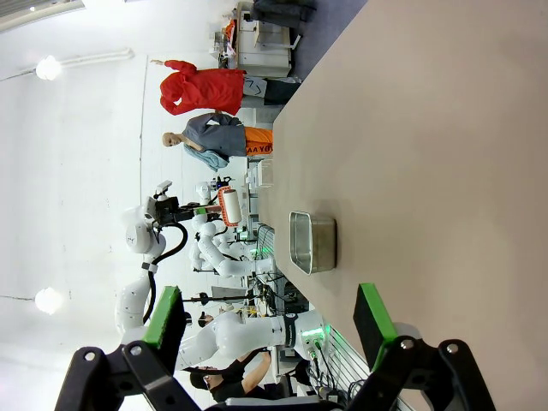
how far is the lint roller at pixel x=229, y=207 from the tan table at pixel x=428, y=128 in real life
Report lengths in m.

Just about 0.738 m.

Tell me the distance from the viewpoint to the tan table at pixel x=428, y=128. Report lengths in m.

Looks like 0.320 m.

How far is the lint roller at pixel x=229, y=207 from me, looking through this camera? Report lengths in m.

I'd say 0.977 m.

Which is closer to where the photo was taken from, the surface at x=69, y=222 or the surface at x=363, y=175?

Closer: the surface at x=363, y=175

Camera-wise, the surface at x=312, y=288 or the surface at x=123, y=129, which is closer?

That would be the surface at x=312, y=288.

